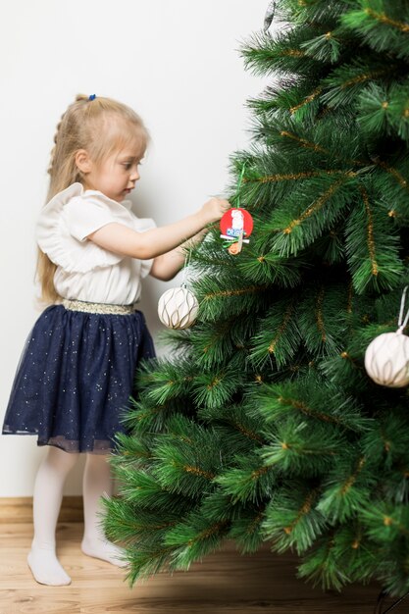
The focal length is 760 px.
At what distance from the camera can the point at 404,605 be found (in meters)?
1.40

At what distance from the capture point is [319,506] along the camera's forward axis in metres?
0.90

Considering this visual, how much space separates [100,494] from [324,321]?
770 mm

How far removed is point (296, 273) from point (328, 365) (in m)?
0.15

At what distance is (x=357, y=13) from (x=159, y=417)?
73cm

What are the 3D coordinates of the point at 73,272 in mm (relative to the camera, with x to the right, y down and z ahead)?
(-266, -71, 1547)

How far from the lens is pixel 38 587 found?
144 centimetres

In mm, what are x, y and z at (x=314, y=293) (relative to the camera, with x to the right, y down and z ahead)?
(164, -20, 1138)

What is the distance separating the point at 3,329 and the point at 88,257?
32 cm

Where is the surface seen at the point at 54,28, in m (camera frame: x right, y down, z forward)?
(-0.32, -0.60, 1.65)

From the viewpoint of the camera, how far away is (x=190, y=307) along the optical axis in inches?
44.5

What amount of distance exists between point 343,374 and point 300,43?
1.63 ft

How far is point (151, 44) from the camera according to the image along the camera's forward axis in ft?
5.49

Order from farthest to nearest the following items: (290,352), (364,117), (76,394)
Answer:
1. (76,394)
2. (290,352)
3. (364,117)

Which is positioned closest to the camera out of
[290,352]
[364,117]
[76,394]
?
[364,117]

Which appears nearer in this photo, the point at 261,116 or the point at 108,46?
the point at 261,116

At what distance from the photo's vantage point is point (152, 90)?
169cm

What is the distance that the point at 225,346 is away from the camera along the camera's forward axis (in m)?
1.19

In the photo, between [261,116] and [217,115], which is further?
[217,115]

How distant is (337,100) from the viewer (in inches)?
41.4

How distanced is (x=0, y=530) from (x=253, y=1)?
131 cm

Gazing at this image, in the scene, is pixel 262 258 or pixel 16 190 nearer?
pixel 262 258

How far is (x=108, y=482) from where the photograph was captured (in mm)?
1653
